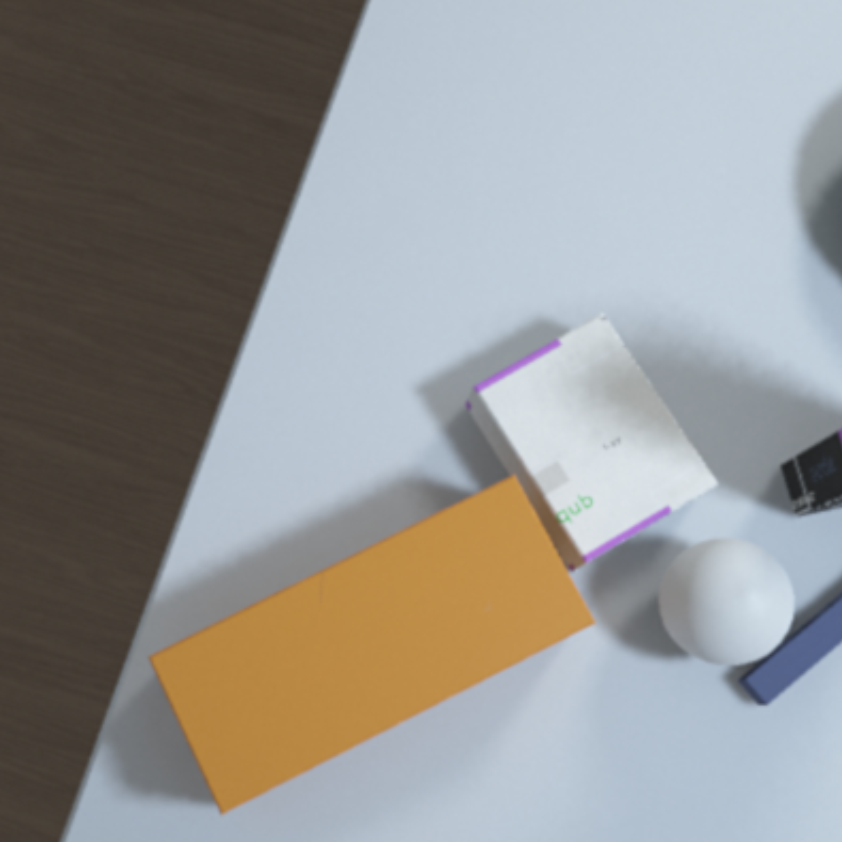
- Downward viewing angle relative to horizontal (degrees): 74 deg
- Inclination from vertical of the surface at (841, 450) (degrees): 0 deg
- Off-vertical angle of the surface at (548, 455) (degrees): 90 deg
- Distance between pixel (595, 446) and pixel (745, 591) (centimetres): 6 cm
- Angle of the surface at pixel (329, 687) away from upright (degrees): 90 deg
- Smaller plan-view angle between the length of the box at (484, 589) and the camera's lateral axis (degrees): 28 deg
